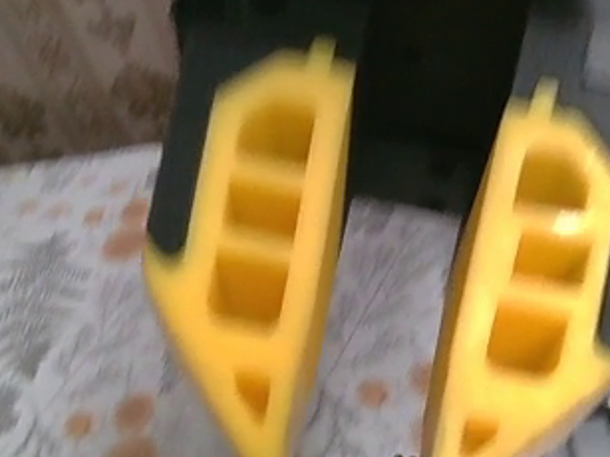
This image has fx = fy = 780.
### Tell me if the point at x=579, y=94 is beyond 20 cm from the camera. (Y/N)
N.

### Tell me if the point at x=467, y=426 is beyond 7 cm from the camera. (Y/N)
Y.

### Tell me if the point at x=110, y=247 is beyond 100 cm from the camera. (Y/N)
N.

### Tell me if the point at x=50, y=253 is beyond 100 cm from the camera. (Y/N)
N.

